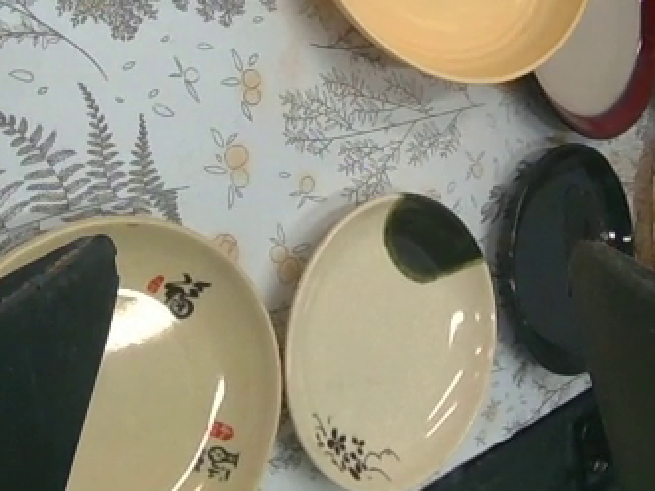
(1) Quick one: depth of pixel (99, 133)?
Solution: 12.1 in
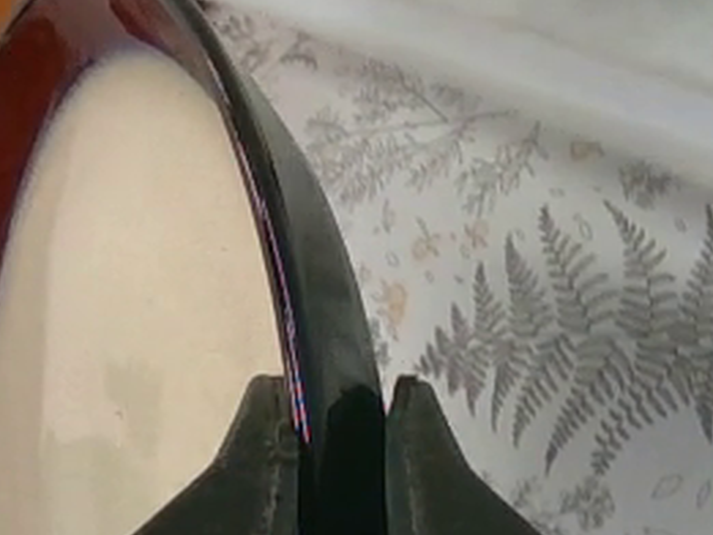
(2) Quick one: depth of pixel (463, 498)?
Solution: 3.9 in
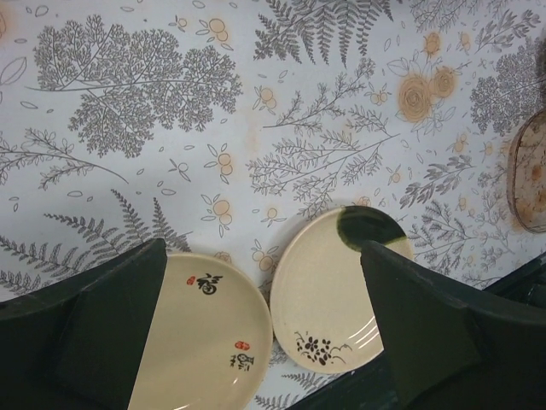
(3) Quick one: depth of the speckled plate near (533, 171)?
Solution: 15.7 in
